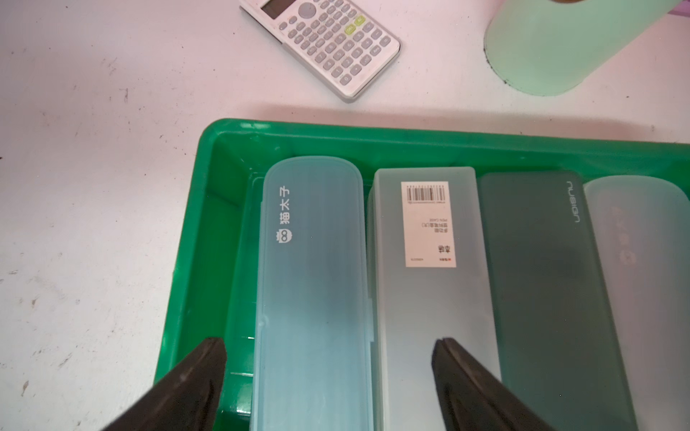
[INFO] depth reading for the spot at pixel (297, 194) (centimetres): 18.1
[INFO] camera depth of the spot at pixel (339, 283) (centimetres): 16.7
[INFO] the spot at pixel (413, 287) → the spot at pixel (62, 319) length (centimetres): 29.3
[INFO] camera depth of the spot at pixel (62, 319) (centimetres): 20.6
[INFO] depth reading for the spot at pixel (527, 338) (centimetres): 16.1
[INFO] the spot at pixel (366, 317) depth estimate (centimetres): 16.6
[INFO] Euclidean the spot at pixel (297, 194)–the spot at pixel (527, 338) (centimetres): 18.3
